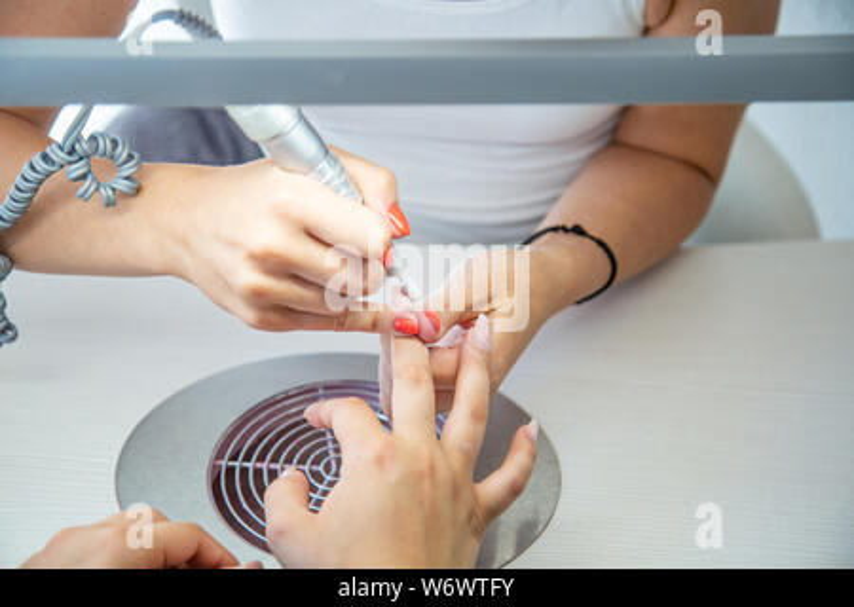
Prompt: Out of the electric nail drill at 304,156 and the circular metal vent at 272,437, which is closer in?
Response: The electric nail drill, it seems.

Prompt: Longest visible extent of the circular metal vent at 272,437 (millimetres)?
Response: Best guess, 259 mm.

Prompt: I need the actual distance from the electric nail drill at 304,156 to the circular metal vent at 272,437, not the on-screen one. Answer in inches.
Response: About 8 in.

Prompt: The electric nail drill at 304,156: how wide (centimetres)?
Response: 2 cm wide.

